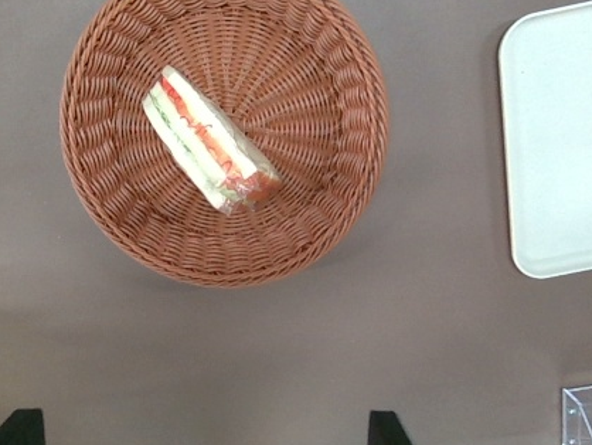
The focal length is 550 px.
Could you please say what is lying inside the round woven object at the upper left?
It is a sandwich.

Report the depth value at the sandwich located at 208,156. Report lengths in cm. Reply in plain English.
44 centimetres, roughly.

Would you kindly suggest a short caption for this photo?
Sandwich in a round wicker basket

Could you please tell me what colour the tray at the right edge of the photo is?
The tray is white.

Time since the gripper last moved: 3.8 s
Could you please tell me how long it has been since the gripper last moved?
It has been 3.8 s since the gripper last moved.

